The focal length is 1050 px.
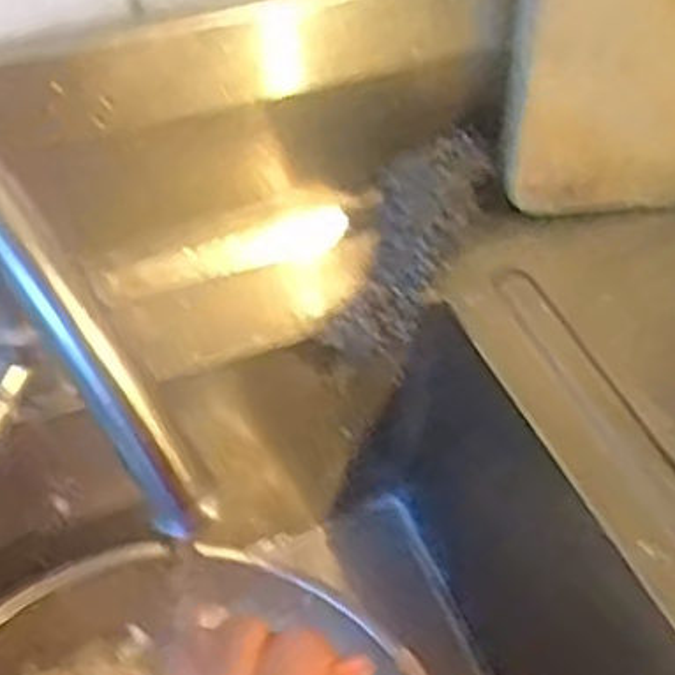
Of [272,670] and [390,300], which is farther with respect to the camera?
[390,300]

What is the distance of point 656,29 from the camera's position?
60.2 centimetres

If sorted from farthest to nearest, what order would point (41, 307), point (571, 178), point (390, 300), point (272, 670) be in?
point (571, 178)
point (390, 300)
point (272, 670)
point (41, 307)

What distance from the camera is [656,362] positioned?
608 mm

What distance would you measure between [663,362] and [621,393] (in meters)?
0.037

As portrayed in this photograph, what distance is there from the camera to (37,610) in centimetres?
63.0

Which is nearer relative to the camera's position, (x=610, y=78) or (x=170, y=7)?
(x=170, y=7)

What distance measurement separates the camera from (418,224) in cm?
58.8

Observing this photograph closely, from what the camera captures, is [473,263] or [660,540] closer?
[660,540]

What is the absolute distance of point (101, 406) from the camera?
0.848ft

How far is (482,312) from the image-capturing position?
2.022 ft

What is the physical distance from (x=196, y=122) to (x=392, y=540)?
32.1 centimetres

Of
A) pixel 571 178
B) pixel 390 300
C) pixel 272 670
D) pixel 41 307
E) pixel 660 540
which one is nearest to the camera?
pixel 41 307

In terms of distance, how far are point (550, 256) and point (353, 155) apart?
13.6 cm

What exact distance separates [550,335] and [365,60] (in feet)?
0.636

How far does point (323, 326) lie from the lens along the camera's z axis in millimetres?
580

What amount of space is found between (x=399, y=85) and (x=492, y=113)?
2.45 inches

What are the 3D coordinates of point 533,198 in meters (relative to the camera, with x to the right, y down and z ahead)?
(0.123, -0.088, 0.663)

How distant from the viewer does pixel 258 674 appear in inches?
15.28

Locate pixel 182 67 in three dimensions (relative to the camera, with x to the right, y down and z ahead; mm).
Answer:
(-96, -167, 648)

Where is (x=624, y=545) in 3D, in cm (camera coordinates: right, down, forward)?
(14.2, 10.3, 52.5)

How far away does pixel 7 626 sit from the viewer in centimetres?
62.7

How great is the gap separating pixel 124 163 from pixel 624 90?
31.3 centimetres
